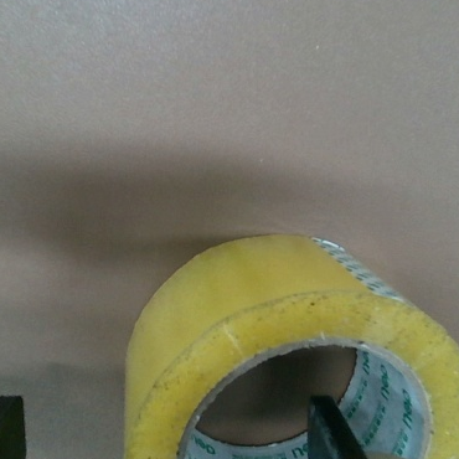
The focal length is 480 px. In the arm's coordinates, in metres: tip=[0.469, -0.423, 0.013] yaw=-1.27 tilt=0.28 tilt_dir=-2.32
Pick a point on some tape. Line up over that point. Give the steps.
Tape: pixel (258, 299)
Spot straight below the gripper: (167, 406)
Gap right in the image ≈ 0.024 m
Gap up in the image ≈ 0.053 m
Image right, in the arm's axes = (cos(yaw), sin(yaw)) = (cos(-1.27), sin(-1.27)) = (0.296, -0.955)
Image up, in the arm's axes = (-sin(yaw), cos(yaw)) = (0.955, 0.296)
Move = gap right · image right + gap up · image up = 0.024 · (0.296, -0.955) + 0.053 · (0.955, 0.296) = (0.058, -0.007) m
New position = tip + move = (0.469, -0.423) + (0.058, -0.007) = (0.527, -0.430) m
Distance to move = √(0.058² + (-0.007)²) = 0.058 m
Already lined up (within 0.02 m)? 0.058 ≥ 0.02, so no
